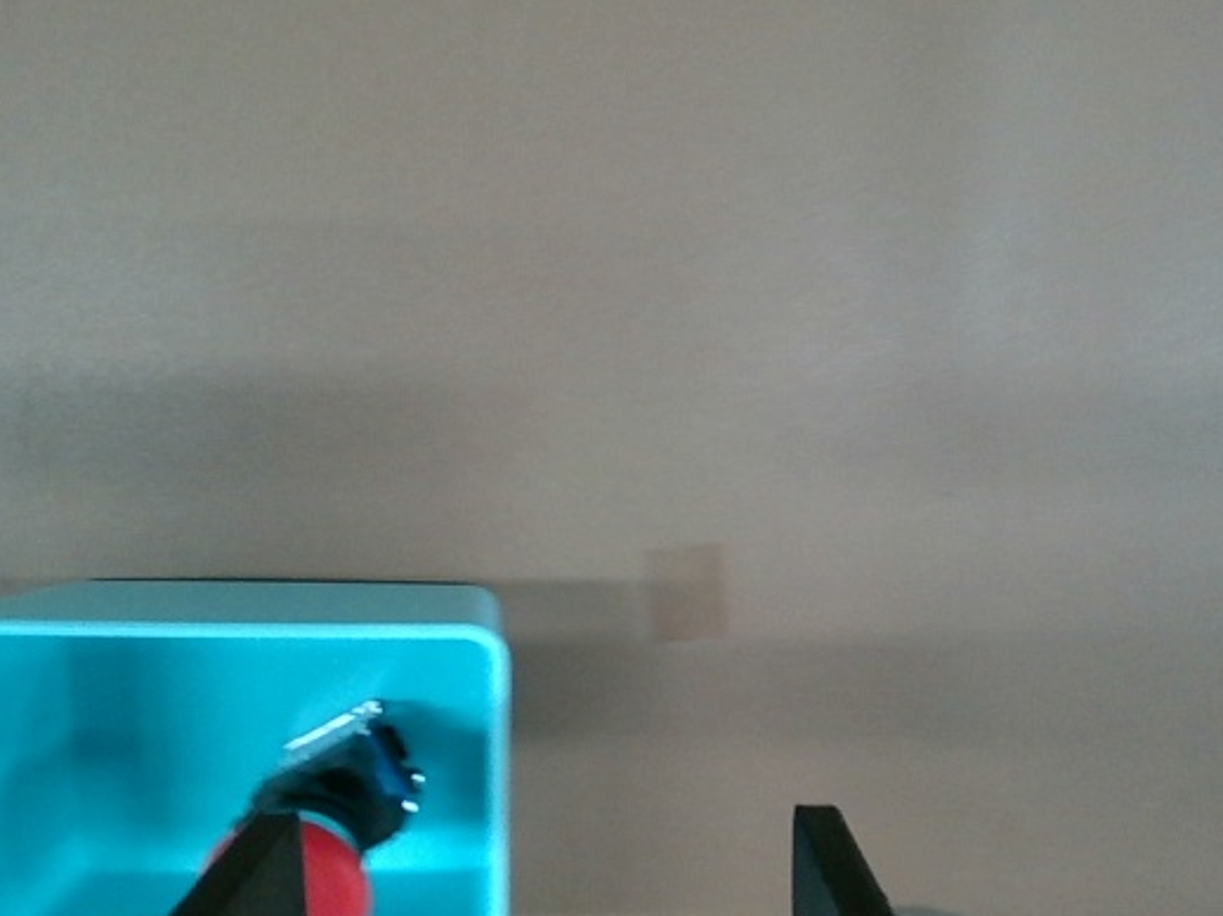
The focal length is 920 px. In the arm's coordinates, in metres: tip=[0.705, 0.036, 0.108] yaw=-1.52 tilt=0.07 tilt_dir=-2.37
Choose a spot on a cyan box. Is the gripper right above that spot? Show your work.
Cyan box: pixel (64, 742)
Spot straight below the gripper: (558, 645)
Offset right in the image ≈ -0.144 m
Offset up in the image ≈ -0.021 m
Image right, in the arm's axes = (cos(yaw), sin(yaw)) = (cos(-1.52), sin(-1.52)) = (0.051, -0.999)
Image up, in the arm's axes = (-sin(yaw), cos(yaw)) = (0.999, 0.051)
Move = offset right * image right + offset up * image up = -0.144 * (0.051, -0.999) + (-0.021) * (0.999, 0.051) = (-0.028, 0.143) m
Goal = tip + move = (0.705, 0.036) + (-0.028, 0.143) = (0.677, 0.179) m
Distance to move = sqrt((-0.028)^2 + 0.143^2) = 0.146 m
Lined up (within 0.02 m)? 0.146 >= 0.02, so no
